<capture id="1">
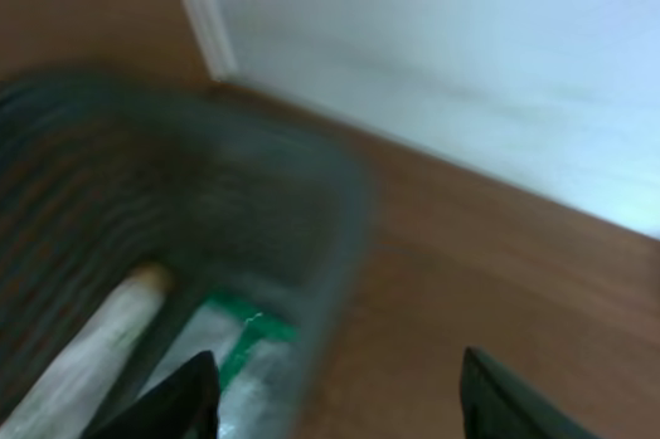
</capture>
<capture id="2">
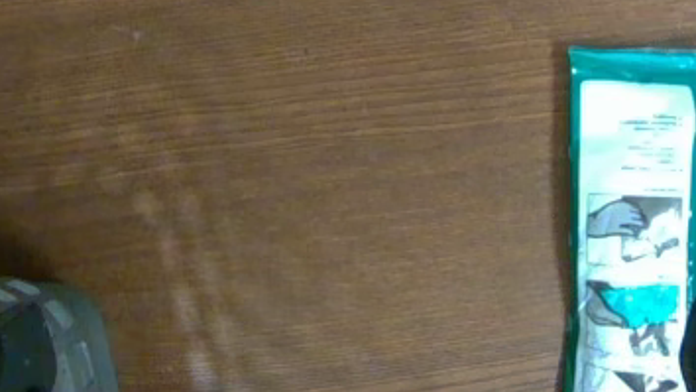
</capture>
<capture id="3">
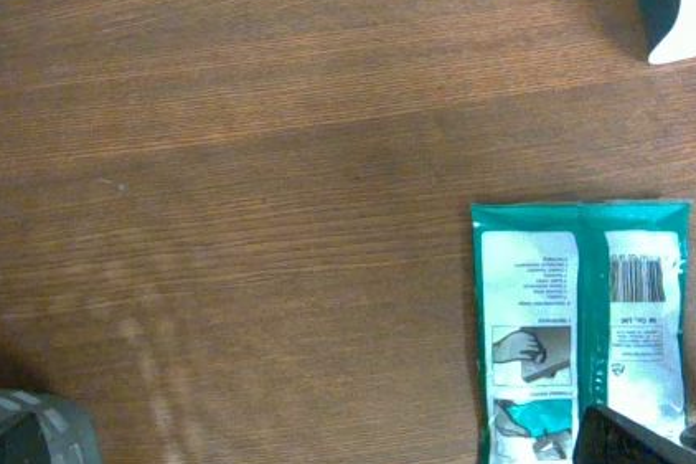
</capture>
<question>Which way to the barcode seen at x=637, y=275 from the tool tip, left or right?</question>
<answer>Right</answer>
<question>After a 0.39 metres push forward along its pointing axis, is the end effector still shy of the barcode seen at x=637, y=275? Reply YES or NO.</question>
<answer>NO</answer>
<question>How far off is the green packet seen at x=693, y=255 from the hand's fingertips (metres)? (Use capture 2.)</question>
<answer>0.308 metres</answer>
